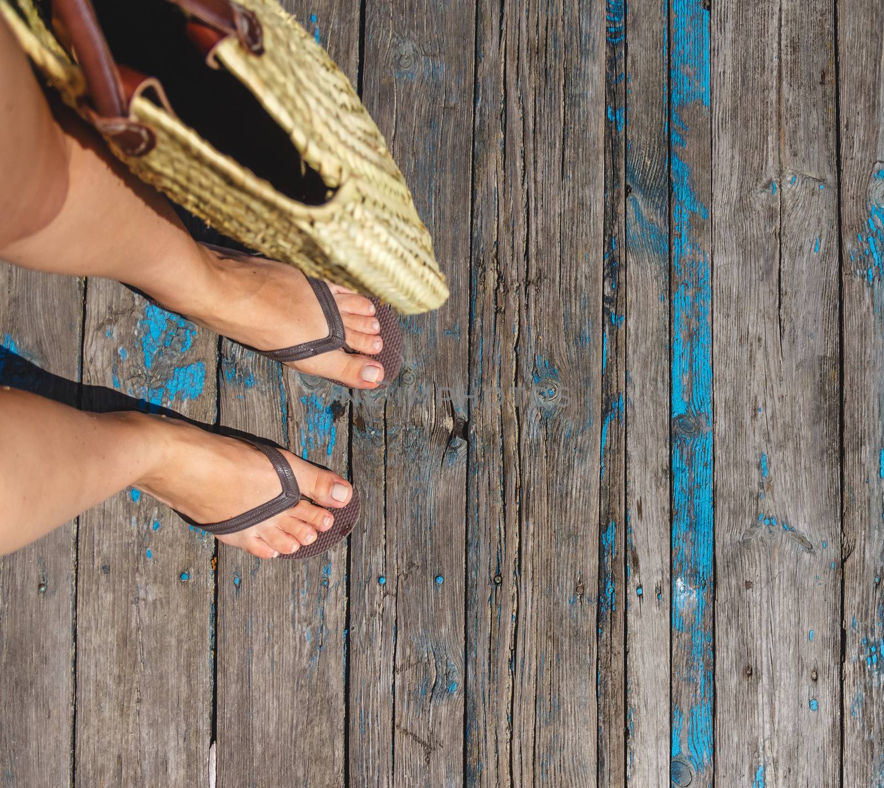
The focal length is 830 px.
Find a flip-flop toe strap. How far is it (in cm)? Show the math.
Pixel: (263, 509)
Edge pixels: (215, 535), (291, 471)
Size in the image = sqrt((291 - 215)**2 + (535 - 471)**2) = 99 px
True size ~ 8.9 cm
Depth = focal length * true size / size in the image = 830 * 8.9 / 99 = 74.6 cm
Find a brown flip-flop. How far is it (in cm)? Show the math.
Pixel: (335, 331)
Edge pixels: (205, 246), (401, 360)
Size in the image = sqrt((401 - 205)**2 + (360 - 246)**2) = 227 px
True size ~ 20.4 cm
Depth = focal length * true size / size in the image = 830 * 20.4 / 227 = 74.6 cm
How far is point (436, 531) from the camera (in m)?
0.764
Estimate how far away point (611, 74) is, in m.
0.781
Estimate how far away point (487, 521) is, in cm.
76.3
